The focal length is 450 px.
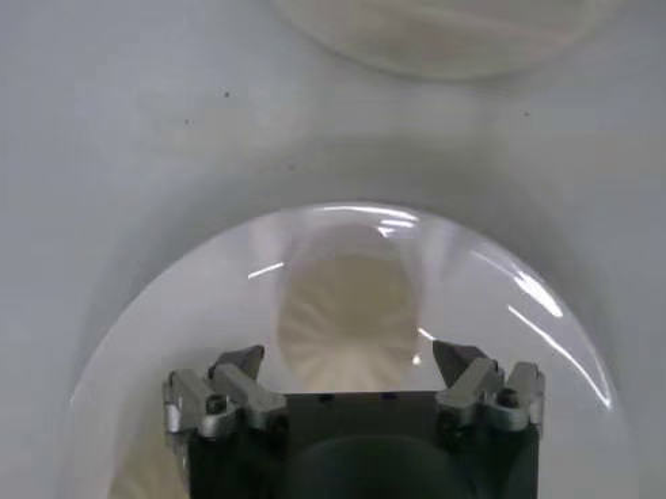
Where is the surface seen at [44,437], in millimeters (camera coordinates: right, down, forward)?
(-169, 110, 259)

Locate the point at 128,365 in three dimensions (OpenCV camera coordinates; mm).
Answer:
(-113, 64, 246)

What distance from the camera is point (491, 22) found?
0.29 metres

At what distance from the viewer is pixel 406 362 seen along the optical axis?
262mm

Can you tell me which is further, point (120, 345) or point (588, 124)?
point (588, 124)

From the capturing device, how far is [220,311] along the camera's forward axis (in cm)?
25.6

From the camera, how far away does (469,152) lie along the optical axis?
28.5 cm

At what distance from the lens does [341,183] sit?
279mm

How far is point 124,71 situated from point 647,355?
37.5 centimetres

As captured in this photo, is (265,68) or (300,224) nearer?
(300,224)

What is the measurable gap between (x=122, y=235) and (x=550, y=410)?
0.28m

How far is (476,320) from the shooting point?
10.43 inches

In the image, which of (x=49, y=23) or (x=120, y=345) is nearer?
(x=120, y=345)

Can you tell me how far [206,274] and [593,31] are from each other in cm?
29.4

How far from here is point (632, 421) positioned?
27.5cm

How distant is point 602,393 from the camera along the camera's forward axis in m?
0.26

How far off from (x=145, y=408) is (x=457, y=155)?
241mm
